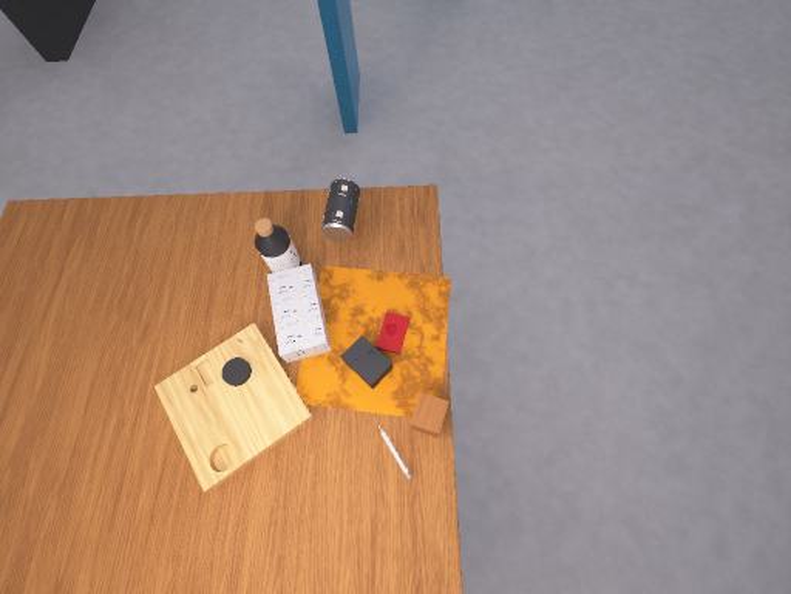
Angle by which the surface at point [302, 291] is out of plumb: 90 degrees
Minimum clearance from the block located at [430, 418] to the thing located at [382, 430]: 4.0 cm
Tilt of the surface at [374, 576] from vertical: 90 degrees
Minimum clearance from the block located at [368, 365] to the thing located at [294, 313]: 3.0 cm
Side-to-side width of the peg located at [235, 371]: 5.1 cm
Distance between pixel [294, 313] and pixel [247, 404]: 18.1 cm
